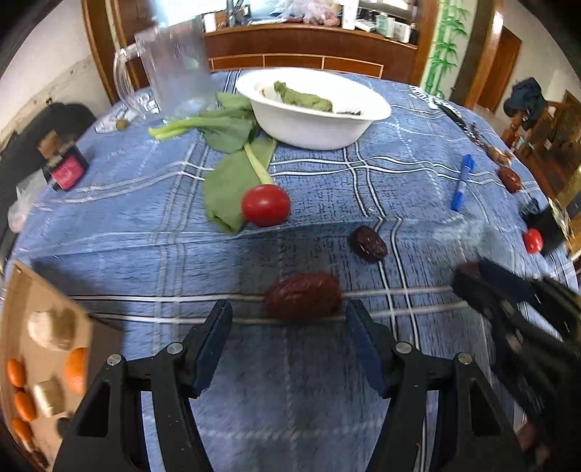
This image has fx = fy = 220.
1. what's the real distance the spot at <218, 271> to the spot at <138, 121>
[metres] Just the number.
0.315
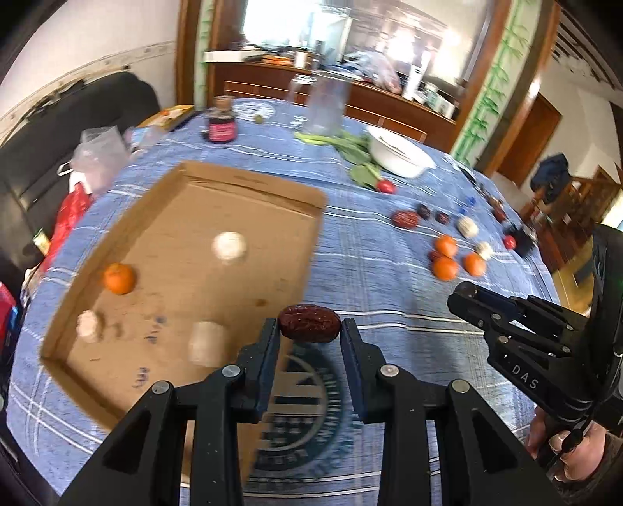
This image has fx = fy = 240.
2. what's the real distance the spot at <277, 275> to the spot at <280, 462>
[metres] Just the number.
0.173
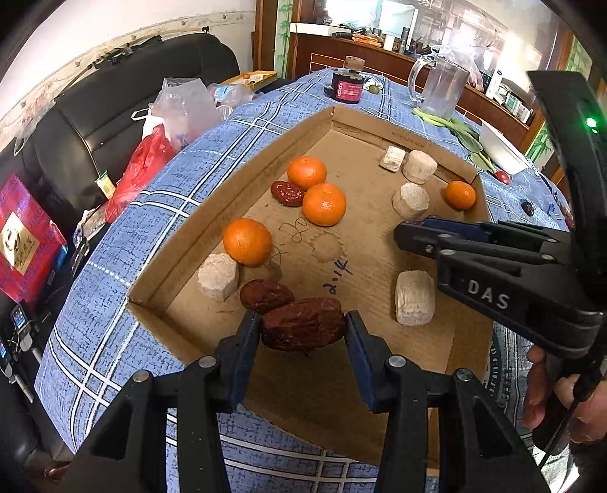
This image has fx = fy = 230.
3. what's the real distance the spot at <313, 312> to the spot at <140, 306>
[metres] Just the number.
0.101
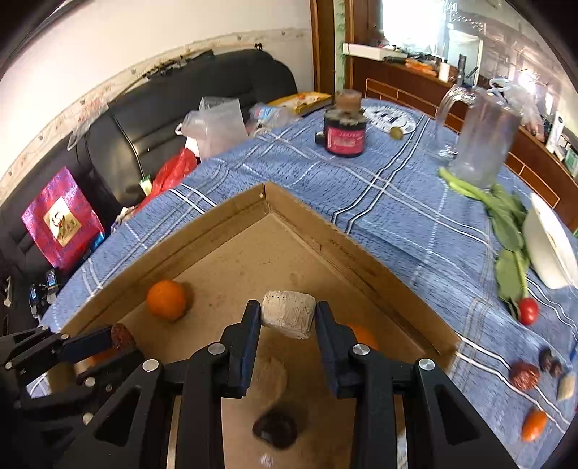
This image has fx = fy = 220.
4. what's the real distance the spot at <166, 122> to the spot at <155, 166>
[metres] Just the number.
0.195
